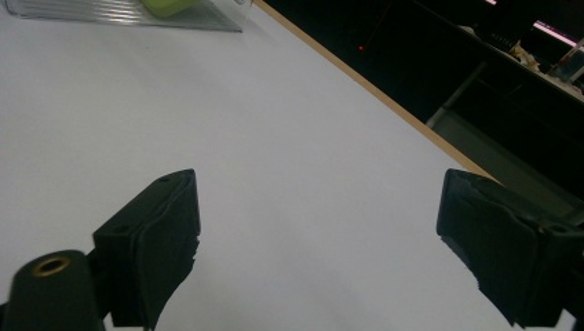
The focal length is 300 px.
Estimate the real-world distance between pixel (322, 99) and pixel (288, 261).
235 mm
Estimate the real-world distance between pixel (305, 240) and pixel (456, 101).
1578 mm
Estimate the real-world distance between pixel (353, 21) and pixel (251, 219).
1812 mm
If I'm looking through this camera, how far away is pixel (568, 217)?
1331 mm
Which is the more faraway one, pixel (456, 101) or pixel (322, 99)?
Pixel (456, 101)
